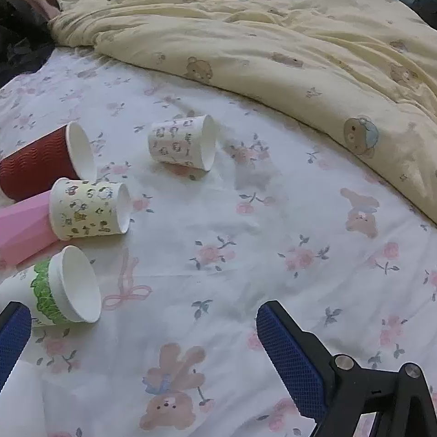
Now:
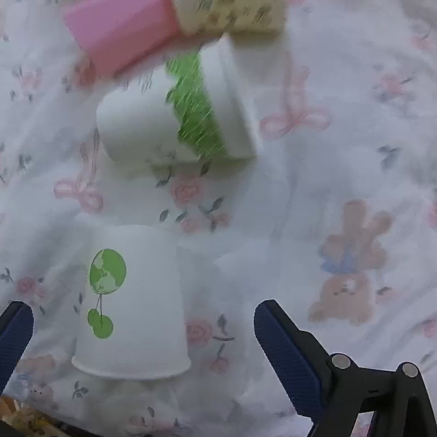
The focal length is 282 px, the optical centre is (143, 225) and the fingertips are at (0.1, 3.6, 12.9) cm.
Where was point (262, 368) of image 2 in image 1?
out of view
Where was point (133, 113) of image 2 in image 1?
[16, 292]
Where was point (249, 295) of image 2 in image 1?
[96, 414]
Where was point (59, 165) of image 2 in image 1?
out of view
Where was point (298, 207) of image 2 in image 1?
[125, 354]
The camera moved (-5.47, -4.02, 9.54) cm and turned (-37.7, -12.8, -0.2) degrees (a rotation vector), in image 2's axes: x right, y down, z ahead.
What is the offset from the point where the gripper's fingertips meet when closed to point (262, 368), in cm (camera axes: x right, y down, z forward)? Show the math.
Same point in image 1: out of view, so can't triangulate
Depth ≈ 15.3 cm
Right of the camera ≈ 7.7 cm
Down from the camera ≈ 9.2 cm
From the fingertips = (right, down, depth) - fingertips = (7.7, 9.2, 15.3) - (0.1, 3.6, 12.9) = (7.6, 5.6, 2.4) cm
Between the fingers? no
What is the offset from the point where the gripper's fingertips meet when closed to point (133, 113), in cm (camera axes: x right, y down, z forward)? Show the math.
Same point in image 1: (16, 292)
Lens distortion: too large to triangulate
Depth ≈ 13.8 cm
Right of the camera ≈ -0.5 cm
Down from the camera ≈ -5.8 cm
From the fingertips = (right, down, depth) - fingertips = (-0.5, -5.8, 13.8) - (0.1, 3.6, 12.9) = (-0.6, -9.4, 0.9) cm
Between the fingers? no
